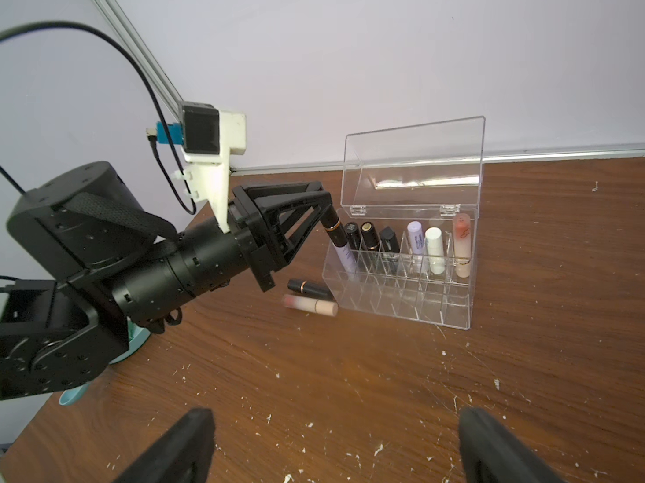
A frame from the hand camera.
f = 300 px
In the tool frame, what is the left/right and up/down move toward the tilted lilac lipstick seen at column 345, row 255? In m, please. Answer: Right by 0.029 m; down by 0.094 m.
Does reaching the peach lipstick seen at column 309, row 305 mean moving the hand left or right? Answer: Left.
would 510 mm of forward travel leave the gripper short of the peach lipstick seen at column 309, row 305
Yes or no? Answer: No.
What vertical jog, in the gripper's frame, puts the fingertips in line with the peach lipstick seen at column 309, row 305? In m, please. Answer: Down by 0.176 m.
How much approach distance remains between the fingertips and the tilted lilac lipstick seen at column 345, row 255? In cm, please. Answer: ~30.2 cm.
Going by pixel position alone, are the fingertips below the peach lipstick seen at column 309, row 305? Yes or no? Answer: Yes.
